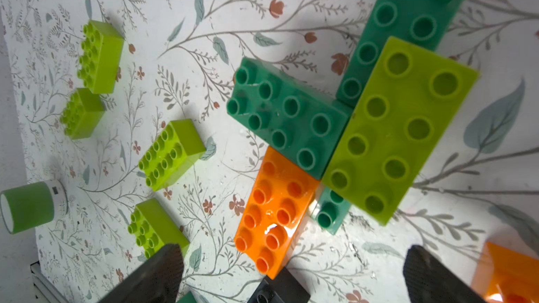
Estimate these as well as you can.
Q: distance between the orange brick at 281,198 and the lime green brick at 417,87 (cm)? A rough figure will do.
Somewhere around 8 centimetres.
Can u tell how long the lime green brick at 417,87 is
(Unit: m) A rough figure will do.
It measures roughly 0.06 metres.
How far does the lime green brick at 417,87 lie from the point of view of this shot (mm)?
Somewhere near 82 millimetres.
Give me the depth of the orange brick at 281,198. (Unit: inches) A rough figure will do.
It's roughly 5 inches from the lens.
